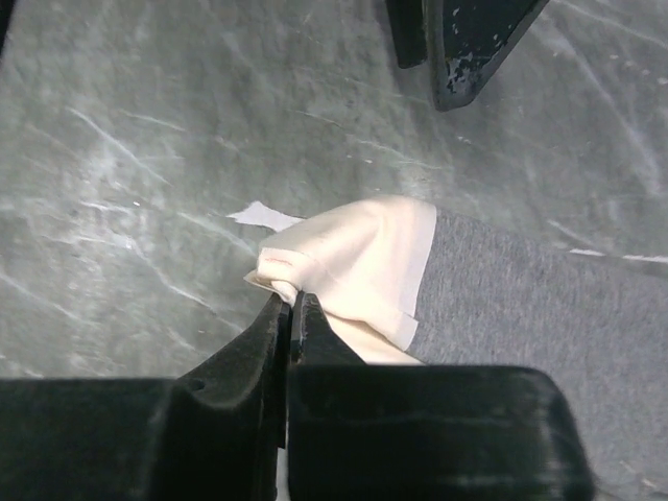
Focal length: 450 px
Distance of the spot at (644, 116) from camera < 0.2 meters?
nope

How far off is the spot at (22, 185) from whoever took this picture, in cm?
roughly 17.4 centimeters

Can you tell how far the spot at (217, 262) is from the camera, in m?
roughly 0.182 meters

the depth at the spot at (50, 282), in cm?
roughly 16.8 centimeters

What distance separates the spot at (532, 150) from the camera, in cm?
roughly 22.4 centimeters

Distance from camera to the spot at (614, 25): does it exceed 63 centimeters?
nope

